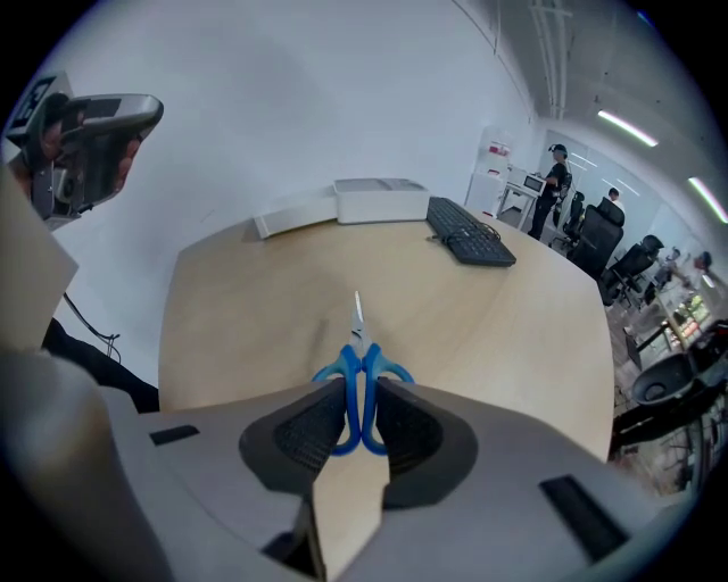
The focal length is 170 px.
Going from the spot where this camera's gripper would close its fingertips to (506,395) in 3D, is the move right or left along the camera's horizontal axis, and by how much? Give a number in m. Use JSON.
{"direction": "right", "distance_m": 0.170}

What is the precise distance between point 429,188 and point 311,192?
902mm

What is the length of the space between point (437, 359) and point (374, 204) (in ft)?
1.225

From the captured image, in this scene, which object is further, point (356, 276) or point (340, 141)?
point (340, 141)

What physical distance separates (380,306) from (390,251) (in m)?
0.144

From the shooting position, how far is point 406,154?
2.450ft

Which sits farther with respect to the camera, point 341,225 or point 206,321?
point 341,225

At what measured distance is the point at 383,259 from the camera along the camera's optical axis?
1.034ft

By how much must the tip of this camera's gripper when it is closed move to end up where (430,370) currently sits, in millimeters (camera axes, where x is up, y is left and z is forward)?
(-31, -81, 68)

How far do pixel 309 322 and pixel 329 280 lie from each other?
84mm

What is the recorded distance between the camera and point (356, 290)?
0.259m

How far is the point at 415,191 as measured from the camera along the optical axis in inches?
15.39

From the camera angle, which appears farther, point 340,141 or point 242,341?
point 340,141

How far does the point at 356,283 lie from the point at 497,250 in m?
0.314

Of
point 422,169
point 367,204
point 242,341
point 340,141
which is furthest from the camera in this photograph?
point 422,169

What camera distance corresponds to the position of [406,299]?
24.7cm

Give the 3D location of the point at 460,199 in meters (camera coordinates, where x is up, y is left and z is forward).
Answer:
(0.892, -0.908, 1.375)

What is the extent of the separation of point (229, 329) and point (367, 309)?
0.663 feet

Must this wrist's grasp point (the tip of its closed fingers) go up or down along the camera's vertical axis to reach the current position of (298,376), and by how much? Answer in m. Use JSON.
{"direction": "down", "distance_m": 0.037}

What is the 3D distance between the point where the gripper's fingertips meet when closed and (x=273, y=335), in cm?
14.6

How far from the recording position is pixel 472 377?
0.164 m

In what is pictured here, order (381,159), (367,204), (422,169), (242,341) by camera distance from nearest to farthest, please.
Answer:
(242,341), (367,204), (381,159), (422,169)

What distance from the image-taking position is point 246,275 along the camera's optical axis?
0.942ft

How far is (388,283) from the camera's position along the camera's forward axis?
27.0 centimetres

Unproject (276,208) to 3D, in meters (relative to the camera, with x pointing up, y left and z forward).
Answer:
(0.260, 0.264, 0.459)

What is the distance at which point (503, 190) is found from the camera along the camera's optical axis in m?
1.208

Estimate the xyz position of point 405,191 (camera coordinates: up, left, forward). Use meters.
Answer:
(0.257, -0.105, 0.387)
